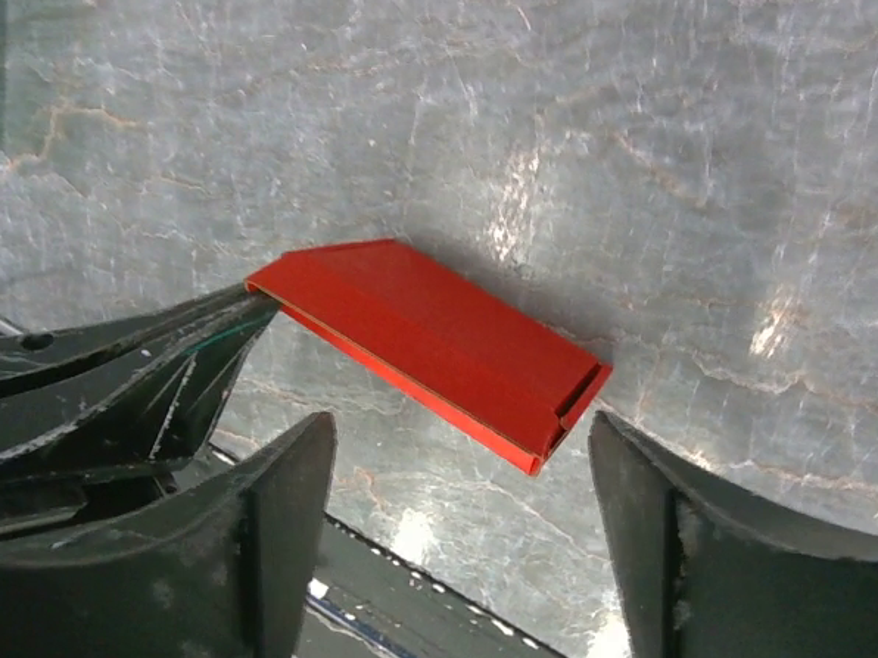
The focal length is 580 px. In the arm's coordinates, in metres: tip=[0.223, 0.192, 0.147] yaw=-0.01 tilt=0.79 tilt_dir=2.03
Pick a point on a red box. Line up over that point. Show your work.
Red box: at (489, 368)
Going straight down, the gripper lands at: (559, 356)
Gap right in the picture ~ -0.017 m
Gap up in the picture ~ 0.001 m
Picture right, in the arm's axes = (cos(yaw), sin(yaw)) = (cos(-0.01), sin(-0.01)) = (1.000, -0.010)
Picture up, in the arm's axes = (-sin(yaw), cos(yaw)) = (0.010, 1.000)
Move = gap right * picture right + gap up * picture up = -0.017 * (1.000, -0.010) + 0.001 * (0.010, 1.000) = (-0.017, 0.001) m
Goal = tip + move = (0.223, 0.192) + (-0.017, 0.001) = (0.206, 0.193) m
Length of the move = sqrt((-0.017)**2 + 0.001**2) = 0.017 m
Lined up before moving (within 0.02 m)? 0.017 < 0.02, so yes
